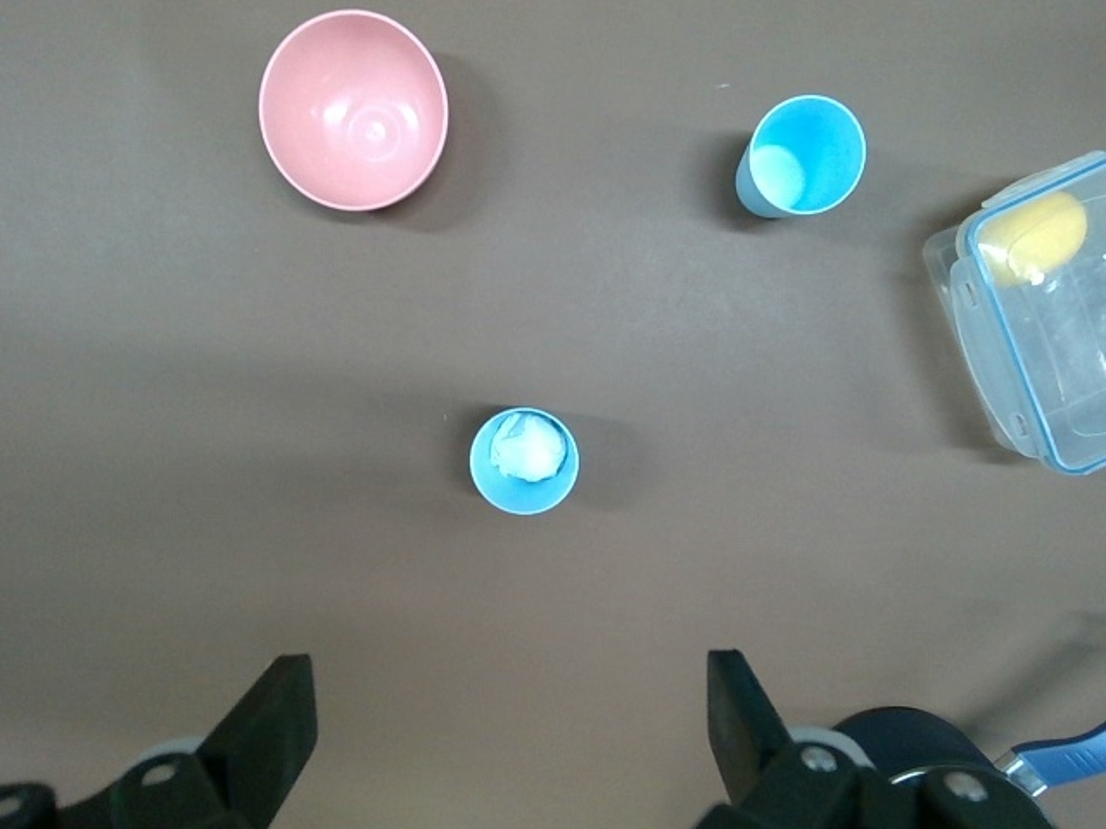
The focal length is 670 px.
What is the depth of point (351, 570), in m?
0.56
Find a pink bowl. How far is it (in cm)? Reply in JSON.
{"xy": [351, 102], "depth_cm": 49.3}
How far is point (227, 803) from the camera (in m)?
0.11
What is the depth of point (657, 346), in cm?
53.2
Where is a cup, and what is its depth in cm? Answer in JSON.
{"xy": [804, 156], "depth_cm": 49.6}
